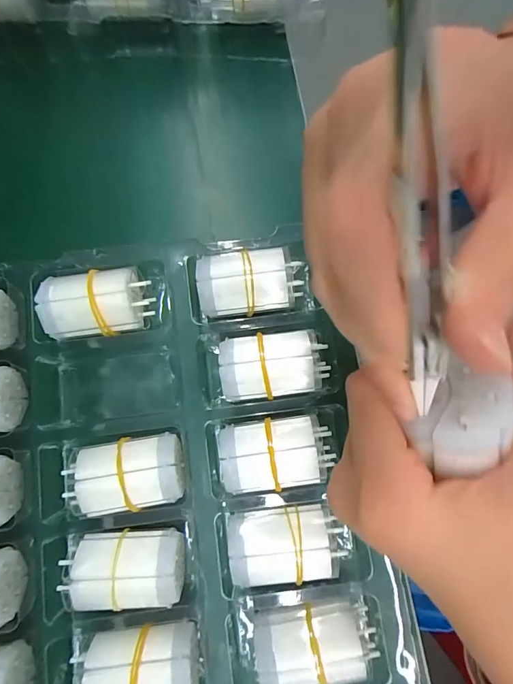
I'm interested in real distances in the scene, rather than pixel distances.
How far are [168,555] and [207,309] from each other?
0.14 m

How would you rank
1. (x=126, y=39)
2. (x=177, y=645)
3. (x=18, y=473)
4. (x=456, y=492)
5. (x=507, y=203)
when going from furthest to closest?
(x=126, y=39) → (x=18, y=473) → (x=177, y=645) → (x=456, y=492) → (x=507, y=203)

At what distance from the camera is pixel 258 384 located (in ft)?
0.75

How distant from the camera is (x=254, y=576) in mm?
212

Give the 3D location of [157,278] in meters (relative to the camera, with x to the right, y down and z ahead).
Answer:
(-0.067, -0.043, 0.266)

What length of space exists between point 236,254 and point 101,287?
84mm

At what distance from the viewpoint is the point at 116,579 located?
0.21m

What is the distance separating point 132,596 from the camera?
210mm

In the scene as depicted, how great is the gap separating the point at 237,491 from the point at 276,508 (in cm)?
2.5

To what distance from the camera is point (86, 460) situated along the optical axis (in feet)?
0.73

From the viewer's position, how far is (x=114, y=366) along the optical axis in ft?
0.87

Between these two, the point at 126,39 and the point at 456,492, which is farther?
the point at 126,39

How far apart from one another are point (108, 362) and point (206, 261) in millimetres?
95

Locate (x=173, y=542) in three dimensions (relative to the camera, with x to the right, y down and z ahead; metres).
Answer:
(-0.047, 0.113, 0.220)

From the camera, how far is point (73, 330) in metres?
0.24

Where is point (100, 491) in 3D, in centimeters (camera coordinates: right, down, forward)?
(-8.7, 8.3, 21.7)

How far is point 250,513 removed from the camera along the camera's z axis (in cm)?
22.6

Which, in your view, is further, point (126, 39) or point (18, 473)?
point (126, 39)

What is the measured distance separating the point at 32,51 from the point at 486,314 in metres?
0.37

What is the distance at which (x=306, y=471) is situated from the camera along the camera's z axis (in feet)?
0.72

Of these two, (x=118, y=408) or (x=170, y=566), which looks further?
(x=118, y=408)

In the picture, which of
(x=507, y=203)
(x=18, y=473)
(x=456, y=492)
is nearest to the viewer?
(x=507, y=203)
